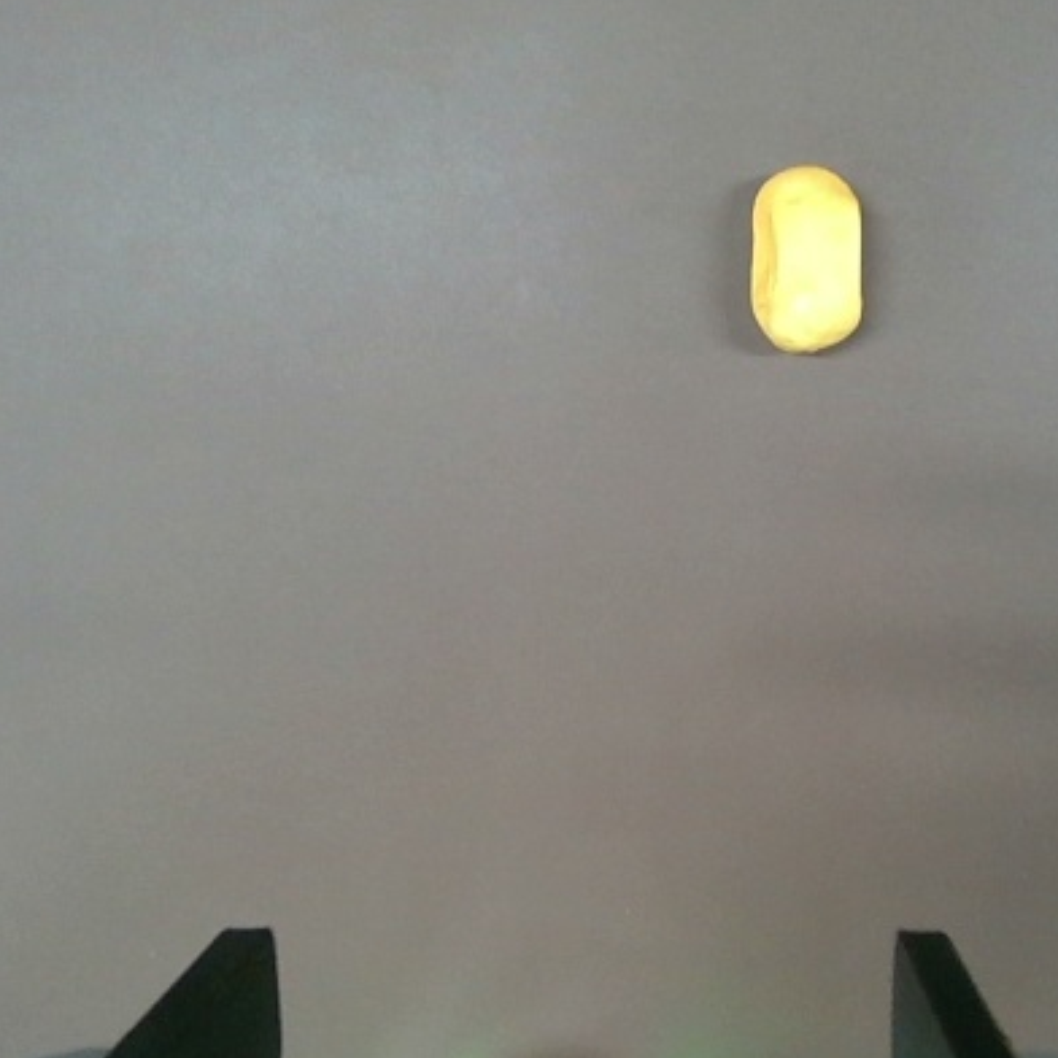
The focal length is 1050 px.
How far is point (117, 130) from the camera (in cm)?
56.1
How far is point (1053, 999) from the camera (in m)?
0.67
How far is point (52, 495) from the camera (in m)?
0.62
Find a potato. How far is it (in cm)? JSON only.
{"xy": [808, 263], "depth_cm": 51.8}
